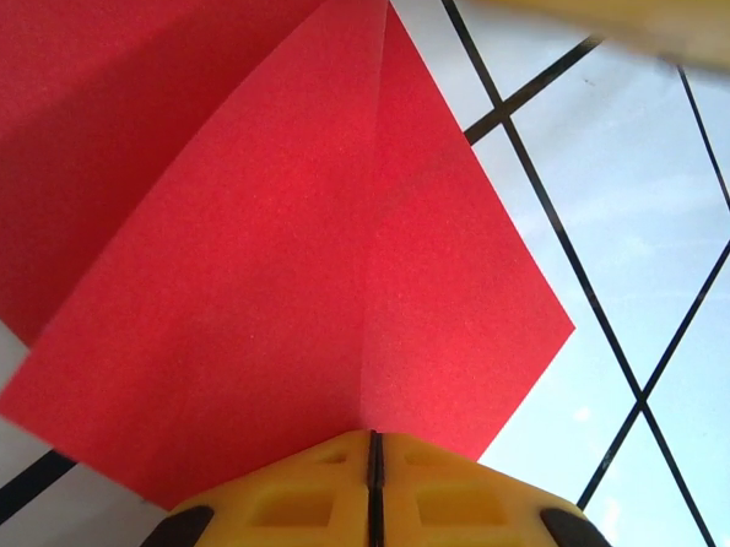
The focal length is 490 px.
Okay, how far behind the surface at (444, 364) does the surface at (526, 95) sit in cm?
=> 2.3 cm
What's the camera depth reading for the surface at (633, 201) in cm?
=> 15.5 cm
Is the surface at (153, 163) more in the foreground than the surface at (615, 258)? Write 1 for yes and 0 for no.
=> 1
